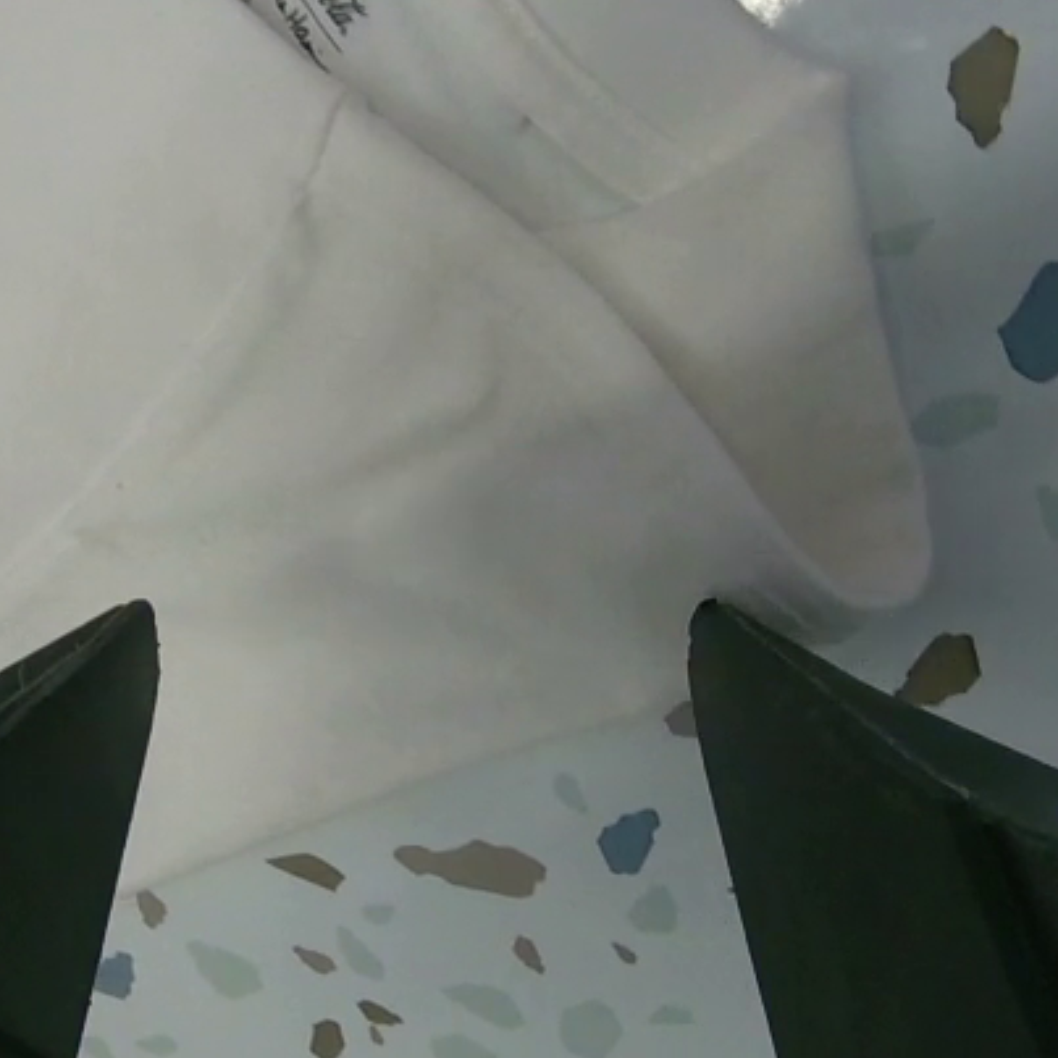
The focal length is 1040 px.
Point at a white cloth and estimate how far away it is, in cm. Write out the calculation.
Location: (9, 305)
Endpoints: (248, 14), (248, 844)
Apparent size = 844 - 14 = 830 px
Real size: about 16.3 cm
Depth = focal length * real size / apparent size = 1040 * 16.3 / 830 = 20.4 cm
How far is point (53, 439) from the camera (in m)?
0.208
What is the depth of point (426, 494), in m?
0.178
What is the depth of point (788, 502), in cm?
15.4
